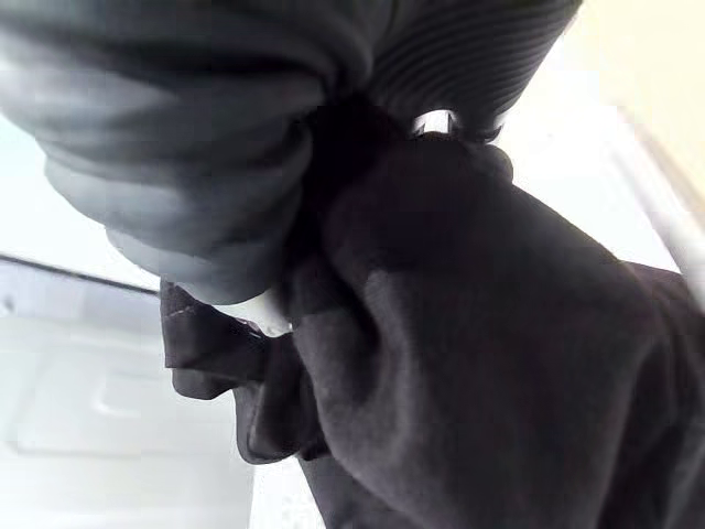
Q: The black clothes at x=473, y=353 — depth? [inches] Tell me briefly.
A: Maybe 2.2 inches.
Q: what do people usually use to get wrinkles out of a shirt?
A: an iron
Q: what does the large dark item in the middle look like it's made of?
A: some kind of fabric
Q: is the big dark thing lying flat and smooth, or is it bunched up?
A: bunched up
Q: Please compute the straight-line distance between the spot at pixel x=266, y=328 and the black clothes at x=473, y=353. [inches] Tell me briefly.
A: Estimated: 1.8 inches.
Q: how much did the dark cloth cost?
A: there's no way to tell its price from the photo.
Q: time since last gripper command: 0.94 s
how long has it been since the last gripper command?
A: it's been 0.94 s since the last gripper command.
